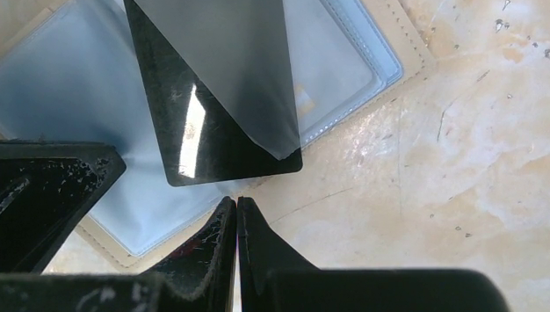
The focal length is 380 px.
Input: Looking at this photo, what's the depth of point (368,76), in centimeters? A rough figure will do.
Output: I'd say 14 centimeters.
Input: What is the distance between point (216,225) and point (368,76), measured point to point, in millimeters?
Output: About 80 millimeters.
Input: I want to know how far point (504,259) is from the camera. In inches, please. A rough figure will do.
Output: Point (504,259) sits about 7 inches away.
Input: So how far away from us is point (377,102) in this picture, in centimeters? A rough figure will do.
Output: The depth is 15 centimeters.
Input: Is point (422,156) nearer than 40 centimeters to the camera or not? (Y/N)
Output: Y
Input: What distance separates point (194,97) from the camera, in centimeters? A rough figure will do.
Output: Its depth is about 14 centimeters.
